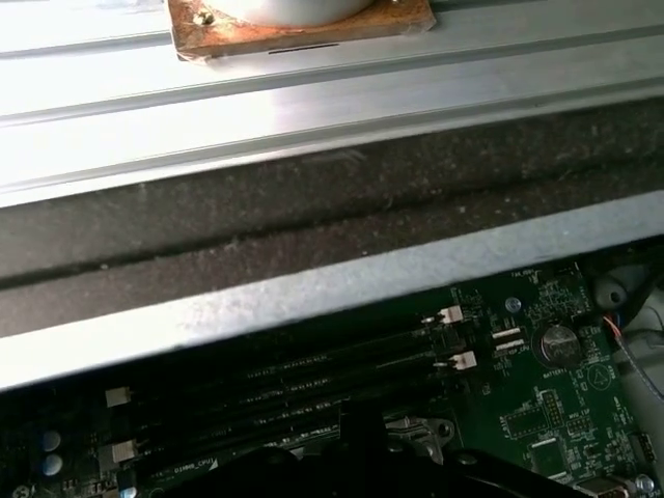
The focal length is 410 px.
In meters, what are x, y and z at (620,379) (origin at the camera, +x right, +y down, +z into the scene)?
(0.148, 0.064, 0.209)

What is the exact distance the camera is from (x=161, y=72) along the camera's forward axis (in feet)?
0.771

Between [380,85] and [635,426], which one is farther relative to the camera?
[380,85]

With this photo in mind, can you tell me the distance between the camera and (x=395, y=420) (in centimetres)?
18.3

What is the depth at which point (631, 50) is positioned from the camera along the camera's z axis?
0.278m

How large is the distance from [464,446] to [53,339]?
0.615 feet

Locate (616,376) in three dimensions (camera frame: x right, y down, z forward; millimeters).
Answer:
(142, 61, 202)

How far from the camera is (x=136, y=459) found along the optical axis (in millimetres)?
159

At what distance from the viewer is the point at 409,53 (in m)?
0.257

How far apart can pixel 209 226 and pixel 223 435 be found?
0.157 metres

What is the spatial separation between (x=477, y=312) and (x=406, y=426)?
0.213ft

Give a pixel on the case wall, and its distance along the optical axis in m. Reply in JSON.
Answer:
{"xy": [312, 281], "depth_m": 0.045}

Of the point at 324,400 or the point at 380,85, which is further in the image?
the point at 380,85

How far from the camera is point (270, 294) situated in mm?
45

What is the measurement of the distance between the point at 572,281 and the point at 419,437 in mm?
113

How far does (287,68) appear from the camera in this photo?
245mm

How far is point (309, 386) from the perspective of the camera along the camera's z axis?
18.3 centimetres

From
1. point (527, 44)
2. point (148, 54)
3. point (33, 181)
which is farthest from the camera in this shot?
point (527, 44)
